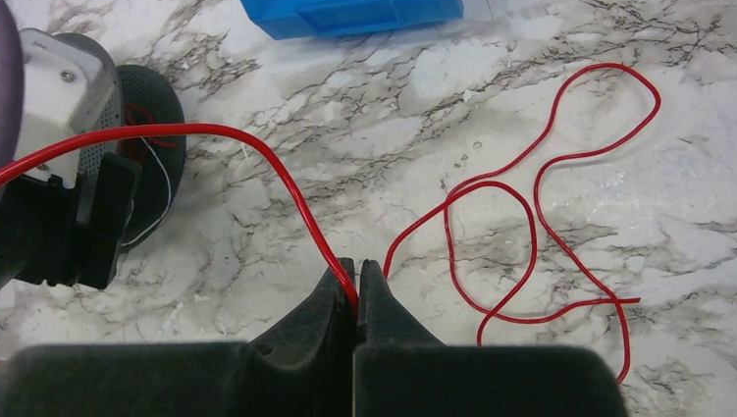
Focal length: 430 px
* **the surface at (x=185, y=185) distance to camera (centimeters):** 39.3
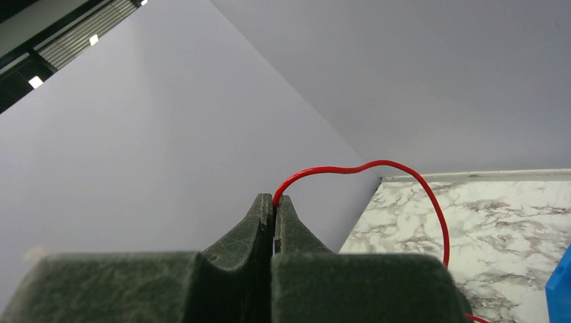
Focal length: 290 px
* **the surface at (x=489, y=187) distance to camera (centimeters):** 71.1
